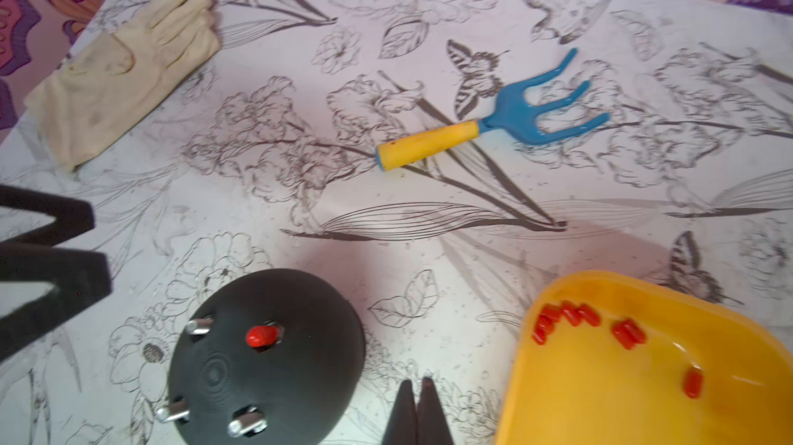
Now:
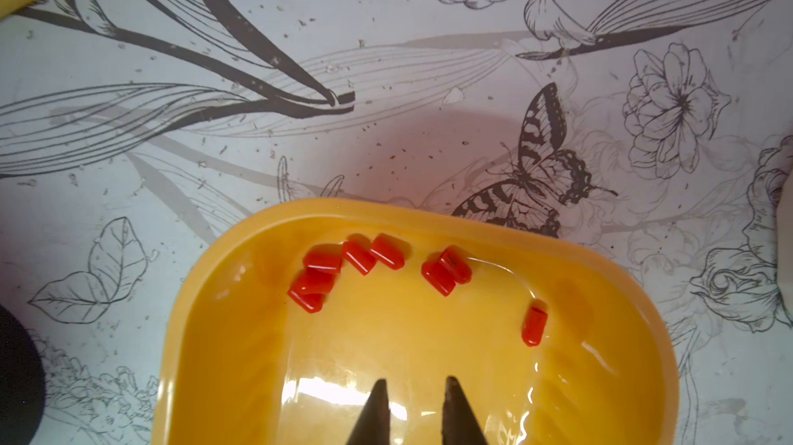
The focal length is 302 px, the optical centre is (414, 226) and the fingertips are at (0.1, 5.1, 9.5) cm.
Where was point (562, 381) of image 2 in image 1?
[721, 424]
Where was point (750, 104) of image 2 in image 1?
out of view
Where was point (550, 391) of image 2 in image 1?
[713, 435]
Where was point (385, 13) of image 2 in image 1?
[585, 184]
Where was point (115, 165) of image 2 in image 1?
[430, 241]
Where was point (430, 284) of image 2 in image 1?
[617, 340]
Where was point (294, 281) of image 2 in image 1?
[535, 323]
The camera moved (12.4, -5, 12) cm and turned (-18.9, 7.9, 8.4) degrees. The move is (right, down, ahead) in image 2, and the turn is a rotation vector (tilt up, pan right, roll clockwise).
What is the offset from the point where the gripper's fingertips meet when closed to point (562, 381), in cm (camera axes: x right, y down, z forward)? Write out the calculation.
Same point in image 1: (721, 424)
Lens distortion: small
With the camera's turn undone = (721, 424) rotated by (18.9, -7.9, -8.4) degrees = (633, 258)
Disparity in y = 258 - 381 = -123 px
Pixels from centre = 258 - 226 = 32 px
Depth = (focal length × move down - pixels from centre × move ahead) / disparity = (302 × (-5) - 32 × 12) / (-123) = (-1510 - 384) / (-123) = -1894 / (-123) = 15.4 cm
Right of the camera ≈ 7.5 cm
Down from the camera ≈ 7.4 cm
From the fingertips = (right, down, depth) - fingertips = (7.5, 7.4, 15.4) - (0.1, 5.1, 9.5) = (7.4, 2.3, 5.9) cm
Would the fingertips close on that exact spot? no
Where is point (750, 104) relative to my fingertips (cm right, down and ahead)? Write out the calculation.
Same point in image 1: out of view, so can't triangulate
Depth by eye ≈ 16.0 cm
Right of the camera ≈ 17.9 cm
Down from the camera ≈ -6.0 cm
From the fingertips = (right, down, depth) - fingertips = (17.9, -6.0, 16.0) - (0.1, 5.1, 9.5) = (17.8, -11.1, 6.5) cm
Would the fingertips close on that exact spot? no
